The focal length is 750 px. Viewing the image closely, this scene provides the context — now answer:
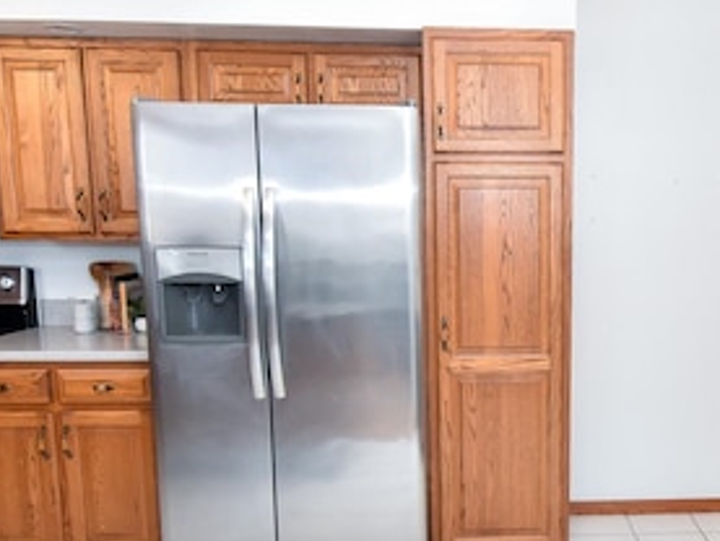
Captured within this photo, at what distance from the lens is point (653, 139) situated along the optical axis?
3.16m

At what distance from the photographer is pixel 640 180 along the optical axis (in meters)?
3.18

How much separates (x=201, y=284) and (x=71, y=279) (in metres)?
1.17

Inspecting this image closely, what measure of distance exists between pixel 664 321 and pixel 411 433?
136 centimetres

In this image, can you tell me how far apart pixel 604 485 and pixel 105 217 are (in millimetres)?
2408

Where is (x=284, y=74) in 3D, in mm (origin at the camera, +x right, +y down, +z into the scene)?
(-250, -742, 3097)

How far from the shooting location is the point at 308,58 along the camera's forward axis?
10.1 feet

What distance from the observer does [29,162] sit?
3320mm

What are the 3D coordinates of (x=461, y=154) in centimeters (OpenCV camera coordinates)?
(39, -42, 275)

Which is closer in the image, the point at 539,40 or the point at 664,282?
the point at 539,40

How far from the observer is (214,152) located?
2634 mm

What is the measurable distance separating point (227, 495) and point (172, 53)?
168cm

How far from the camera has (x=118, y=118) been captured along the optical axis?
3.23m

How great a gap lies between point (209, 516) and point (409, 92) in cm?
174

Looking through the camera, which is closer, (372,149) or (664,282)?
(372,149)

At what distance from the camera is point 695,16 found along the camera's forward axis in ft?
10.2

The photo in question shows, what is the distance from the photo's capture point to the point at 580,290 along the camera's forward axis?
128 inches

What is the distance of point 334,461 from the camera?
267 centimetres

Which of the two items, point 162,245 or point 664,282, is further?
point 664,282

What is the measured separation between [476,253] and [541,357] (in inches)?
18.1

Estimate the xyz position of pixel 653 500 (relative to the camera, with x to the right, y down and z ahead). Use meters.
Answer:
(1.38, 1.09, 3.26)
